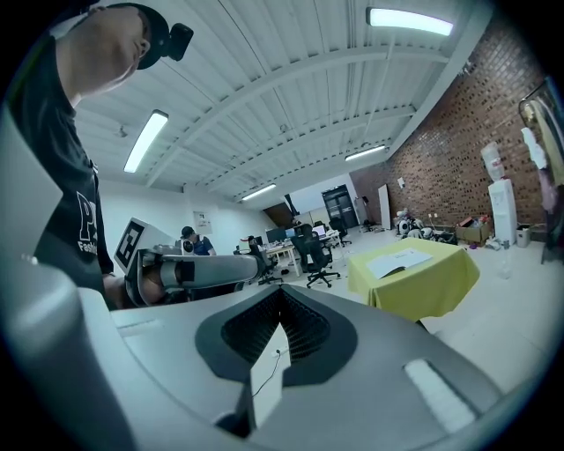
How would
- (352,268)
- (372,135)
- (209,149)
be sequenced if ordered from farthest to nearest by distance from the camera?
(372,135) → (209,149) → (352,268)

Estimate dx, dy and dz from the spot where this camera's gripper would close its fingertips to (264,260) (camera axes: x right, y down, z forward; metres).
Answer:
(-0.373, 0.791, 2.680)

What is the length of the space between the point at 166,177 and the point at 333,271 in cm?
419.3

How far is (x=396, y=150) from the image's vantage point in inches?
120.58

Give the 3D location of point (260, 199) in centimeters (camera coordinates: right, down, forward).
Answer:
(-84.2, -81.7, 501.2)

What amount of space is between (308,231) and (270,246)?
178.6cm

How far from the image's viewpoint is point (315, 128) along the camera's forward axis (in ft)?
7.732

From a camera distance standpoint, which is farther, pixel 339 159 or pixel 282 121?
pixel 339 159

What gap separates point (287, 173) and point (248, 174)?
130.2 centimetres

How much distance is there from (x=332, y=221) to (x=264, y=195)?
9.089ft

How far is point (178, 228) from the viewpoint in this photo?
250.2cm

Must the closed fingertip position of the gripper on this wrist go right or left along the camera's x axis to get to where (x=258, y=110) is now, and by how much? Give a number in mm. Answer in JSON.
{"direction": "left", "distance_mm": 352}

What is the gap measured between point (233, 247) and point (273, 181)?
2529 millimetres

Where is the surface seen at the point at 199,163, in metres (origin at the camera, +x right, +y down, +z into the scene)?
(-1.724, -1.198, 2.403)

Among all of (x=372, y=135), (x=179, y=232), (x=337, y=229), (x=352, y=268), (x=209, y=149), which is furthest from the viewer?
(x=337, y=229)

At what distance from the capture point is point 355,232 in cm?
616.5

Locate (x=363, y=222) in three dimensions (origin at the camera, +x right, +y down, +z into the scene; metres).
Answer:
(3.944, 0.073, 5.950)

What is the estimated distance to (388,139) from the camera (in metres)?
3.170

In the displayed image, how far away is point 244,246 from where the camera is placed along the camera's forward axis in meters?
2.748

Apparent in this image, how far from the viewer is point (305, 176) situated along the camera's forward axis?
4.482 meters

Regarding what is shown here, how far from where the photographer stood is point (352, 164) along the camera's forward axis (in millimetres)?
4059

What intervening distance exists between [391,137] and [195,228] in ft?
19.917

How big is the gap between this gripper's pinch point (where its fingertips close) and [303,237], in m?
2.114

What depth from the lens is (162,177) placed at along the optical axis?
7.481 feet

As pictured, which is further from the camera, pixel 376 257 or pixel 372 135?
pixel 372 135

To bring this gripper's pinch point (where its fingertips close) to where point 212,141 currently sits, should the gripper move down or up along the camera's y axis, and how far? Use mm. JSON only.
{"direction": "up", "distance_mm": 1440}
